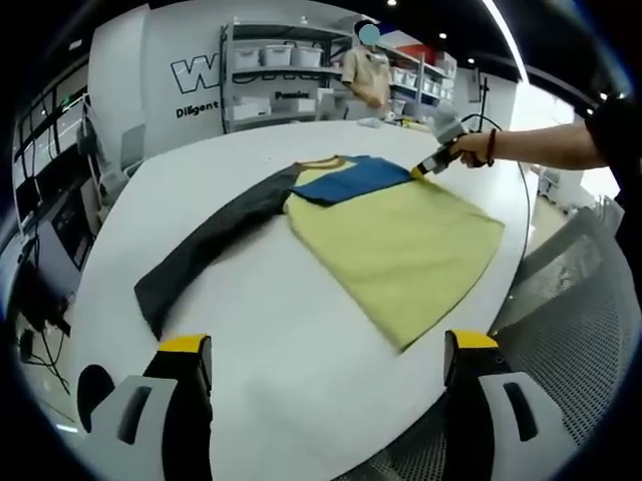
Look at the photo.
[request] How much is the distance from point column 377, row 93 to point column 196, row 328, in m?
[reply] Around 1.847 m.
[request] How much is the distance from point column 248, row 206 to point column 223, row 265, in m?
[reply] Around 0.116 m.
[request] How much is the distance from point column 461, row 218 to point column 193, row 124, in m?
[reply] Around 2.699 m.
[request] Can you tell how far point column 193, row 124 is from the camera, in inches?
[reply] Looks like 73.0 in.
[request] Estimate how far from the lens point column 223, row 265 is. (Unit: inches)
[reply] 9.3 in or so.
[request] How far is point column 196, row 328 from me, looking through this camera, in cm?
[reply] 16.7 cm from the camera.
